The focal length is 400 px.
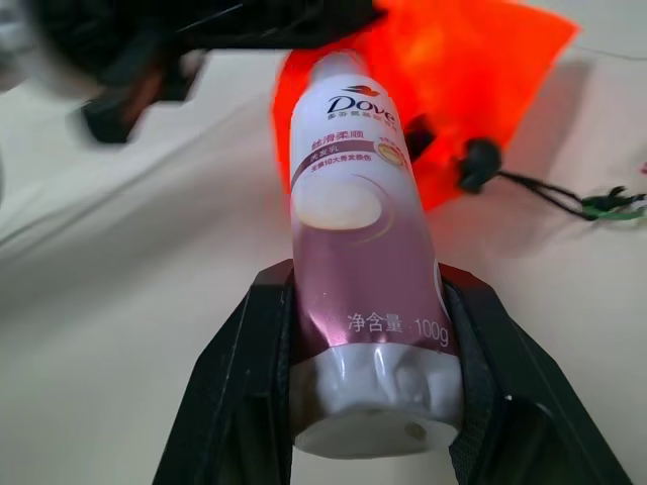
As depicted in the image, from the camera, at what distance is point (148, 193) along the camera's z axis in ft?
0.798

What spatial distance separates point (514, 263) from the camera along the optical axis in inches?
6.35

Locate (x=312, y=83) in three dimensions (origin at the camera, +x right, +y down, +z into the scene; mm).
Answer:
(-2, -53, 133)

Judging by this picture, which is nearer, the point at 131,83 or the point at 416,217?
the point at 416,217

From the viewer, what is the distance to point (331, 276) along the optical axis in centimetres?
7.2

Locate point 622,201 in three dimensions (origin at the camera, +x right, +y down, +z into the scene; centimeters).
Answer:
(12.9, -1.7, 16.9)

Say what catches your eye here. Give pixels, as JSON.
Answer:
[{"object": "pouch", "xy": [475, 81]}]

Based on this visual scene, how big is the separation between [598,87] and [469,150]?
4.57 inches

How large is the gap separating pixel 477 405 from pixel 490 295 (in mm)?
21

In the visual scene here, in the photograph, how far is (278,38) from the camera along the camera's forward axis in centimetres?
14.4

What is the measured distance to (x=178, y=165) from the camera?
25.5cm

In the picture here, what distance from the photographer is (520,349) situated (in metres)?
0.063

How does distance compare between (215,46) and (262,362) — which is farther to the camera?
(215,46)

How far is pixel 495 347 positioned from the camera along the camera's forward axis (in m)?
0.063

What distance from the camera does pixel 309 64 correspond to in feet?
0.496

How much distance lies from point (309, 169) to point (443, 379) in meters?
0.058

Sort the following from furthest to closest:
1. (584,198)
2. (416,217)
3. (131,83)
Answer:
(584,198), (131,83), (416,217)

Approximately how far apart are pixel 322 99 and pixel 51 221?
8.31 inches
